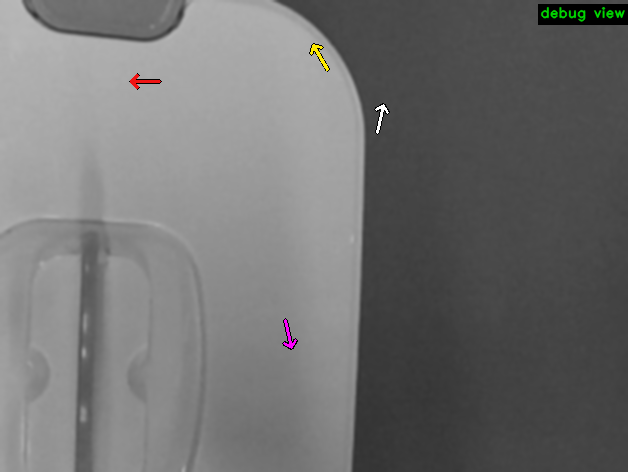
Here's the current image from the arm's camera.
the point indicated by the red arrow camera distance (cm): 31.0
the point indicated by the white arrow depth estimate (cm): 36.1
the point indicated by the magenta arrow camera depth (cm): 33.4
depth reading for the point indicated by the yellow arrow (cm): 34.1
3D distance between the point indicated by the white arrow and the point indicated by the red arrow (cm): 11.6
